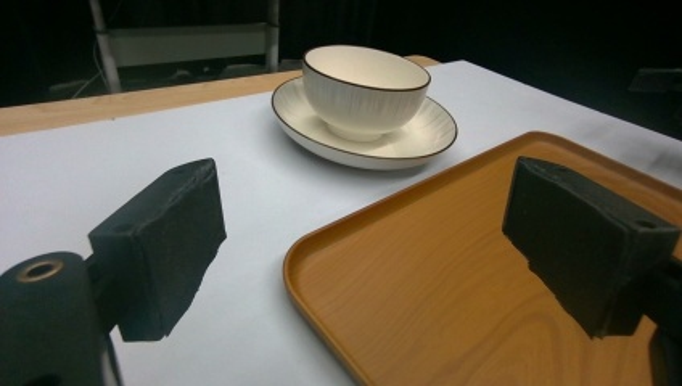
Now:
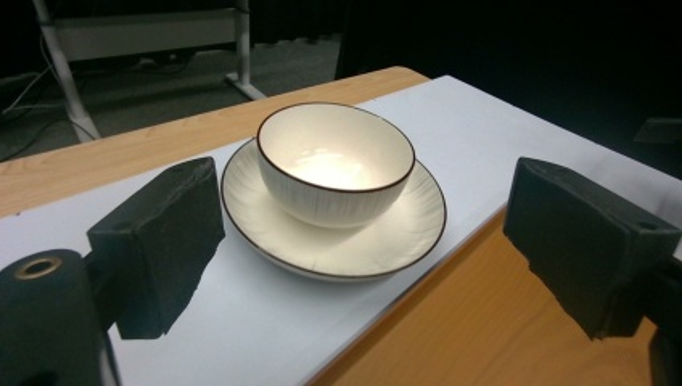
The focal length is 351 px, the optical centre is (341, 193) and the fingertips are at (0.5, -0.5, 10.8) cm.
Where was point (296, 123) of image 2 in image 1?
[333, 58]
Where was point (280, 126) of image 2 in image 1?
[320, 58]
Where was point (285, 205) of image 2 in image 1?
[324, 114]
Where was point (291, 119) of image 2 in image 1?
[331, 53]
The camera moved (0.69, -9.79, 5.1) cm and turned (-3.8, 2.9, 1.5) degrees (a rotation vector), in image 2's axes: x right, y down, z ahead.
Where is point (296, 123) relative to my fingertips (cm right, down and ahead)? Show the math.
Same point in image 1: (333, 58)
Lens distortion: small
With the camera's turn undone = (333, 58) rotated by (3.8, -2.9, -1.5) degrees = (311, 31)
Parallax in y = 31 - 123 = -92 px
Pixels from centre = 31 - 193 = -162 px
Depth = (focal length × move down - pixels from centre × move ahead) / parallax = (351 × (-9.79) - (-162) × 5.1) / (-92) = (-3436.29 - (-826.2)) / (-92) = -2610.09 / (-92) = 28.4 cm
Right of the camera = (x - centre x) × depth / focal length = (296 - 341) × 28.4 / 351 = -3.6 cm
Down from the camera = (y - centre y) × depth / focal length = (123 - 193) × 28.4 / 351 = -5.7 cm
Offset = (right, down, depth) - fingertips = (-3.6, -5.7, 28.4) - (0.5, -0.5, 10.8) = (-4.1, -5.2, 17.6) cm
Between the fingers? no
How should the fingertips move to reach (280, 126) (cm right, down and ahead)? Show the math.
Same point in image 1: (320, 58)
Lens distortion: small
With the camera's turn undone = (320, 58) rotated by (3.8, -2.9, -1.5) degrees = (297, 31)
Parallax in y = 31 - 126 = -95 px
Pixels from centre = 31 - 193 = -162 px
Depth = (focal length × move down - pixels from centre × move ahead) / parallax = (351 × (-9.79) - (-162) × 5.1) / (-95) = (-3436.29 - (-826.2)) / (-95) = -2610.09 / (-95) = 27.5 cm
Right of the camera = (x - centre x) × depth / focal length = (280 - 341) × 27.5 / 351 = -4.8 cm
Down from the camera = (y - centre y) × depth / focal length = (126 - 193) × 27.5 / 351 = -5.2 cm
Offset = (right, down, depth) - fingertips = (-4.8, -5.2, 27.5) - (0.5, -0.5, 10.8) = (-5.3, -4.7, 16.7) cm
Between the fingers? no
